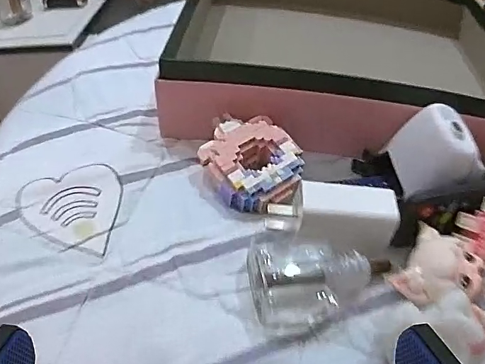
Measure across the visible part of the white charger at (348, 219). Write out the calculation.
Physical size ≈ 6.8 cm
Edge pixels: (267, 211), (398, 224)
Size in pixels = √((398 − 267)² + (224 − 211)²) = 132 px
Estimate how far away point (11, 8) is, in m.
0.997
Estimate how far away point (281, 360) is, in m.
0.187
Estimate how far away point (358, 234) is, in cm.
21.0
